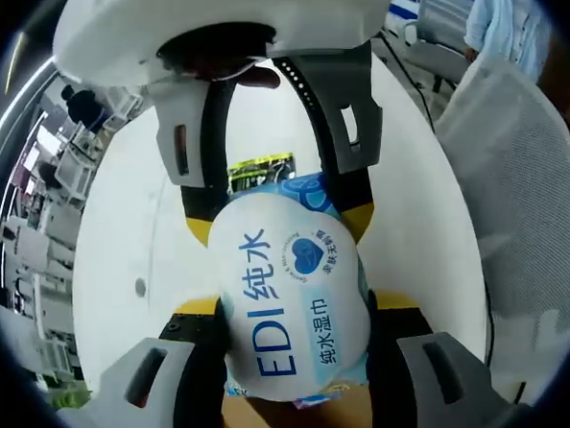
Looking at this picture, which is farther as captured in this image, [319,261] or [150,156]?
[150,156]

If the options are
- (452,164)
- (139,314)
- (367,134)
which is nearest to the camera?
(367,134)

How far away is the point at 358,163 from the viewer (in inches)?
3.46

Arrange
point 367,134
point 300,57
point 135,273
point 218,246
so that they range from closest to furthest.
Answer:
point 300,57 < point 367,134 < point 218,246 < point 135,273

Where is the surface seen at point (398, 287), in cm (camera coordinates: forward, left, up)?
(21.6, -14.2, -9.4)

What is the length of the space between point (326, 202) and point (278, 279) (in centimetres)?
4.5

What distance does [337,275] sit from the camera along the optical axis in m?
0.085

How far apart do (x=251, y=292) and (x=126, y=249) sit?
460 millimetres

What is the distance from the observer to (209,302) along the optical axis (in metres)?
0.090

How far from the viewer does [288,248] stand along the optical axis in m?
0.092

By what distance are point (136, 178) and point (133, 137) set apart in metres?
0.280

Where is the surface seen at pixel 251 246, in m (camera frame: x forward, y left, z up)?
(0.096, 0.016, -0.015)

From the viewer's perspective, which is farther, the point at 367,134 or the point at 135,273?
the point at 135,273

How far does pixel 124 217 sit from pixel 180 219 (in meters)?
0.239

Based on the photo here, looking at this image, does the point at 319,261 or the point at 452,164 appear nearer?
the point at 319,261

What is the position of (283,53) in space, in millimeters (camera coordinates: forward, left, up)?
(51, 1, 52)

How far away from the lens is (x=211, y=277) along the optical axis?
0.945ft

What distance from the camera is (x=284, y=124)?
0.363 meters

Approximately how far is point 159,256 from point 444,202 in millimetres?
495

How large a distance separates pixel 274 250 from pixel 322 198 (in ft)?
0.117

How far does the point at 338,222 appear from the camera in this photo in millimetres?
98

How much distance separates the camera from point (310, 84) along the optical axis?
0.067 metres

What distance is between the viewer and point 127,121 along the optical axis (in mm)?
1914
